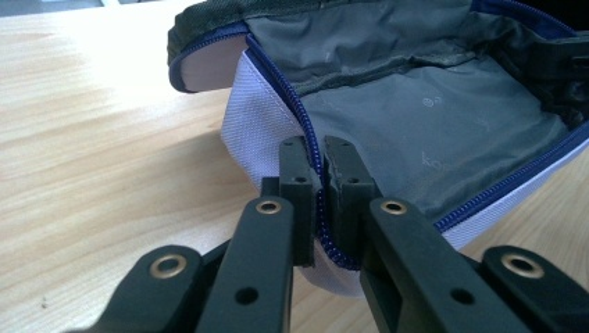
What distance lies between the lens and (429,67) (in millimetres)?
201

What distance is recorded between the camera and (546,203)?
296 mm

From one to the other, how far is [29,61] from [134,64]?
83 mm

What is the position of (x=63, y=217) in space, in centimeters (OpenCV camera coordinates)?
(-15.0, 3.3, 19.3)

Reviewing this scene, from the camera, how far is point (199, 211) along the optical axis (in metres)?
0.215

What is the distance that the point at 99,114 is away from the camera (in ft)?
0.808

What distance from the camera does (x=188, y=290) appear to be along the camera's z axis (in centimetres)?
5.5

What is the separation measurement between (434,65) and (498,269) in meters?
0.180

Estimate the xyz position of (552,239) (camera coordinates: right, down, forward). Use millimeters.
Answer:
(232, 65, 269)

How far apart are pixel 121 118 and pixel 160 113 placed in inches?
1.20

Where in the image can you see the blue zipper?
[306, 118]

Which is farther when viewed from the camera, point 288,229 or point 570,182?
point 570,182

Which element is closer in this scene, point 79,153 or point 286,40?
point 286,40

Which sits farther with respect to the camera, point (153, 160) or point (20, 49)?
point (20, 49)

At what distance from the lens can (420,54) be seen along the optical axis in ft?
0.674

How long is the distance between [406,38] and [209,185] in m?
0.174

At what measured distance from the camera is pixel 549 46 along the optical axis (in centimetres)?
18.3

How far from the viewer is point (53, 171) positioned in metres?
0.210
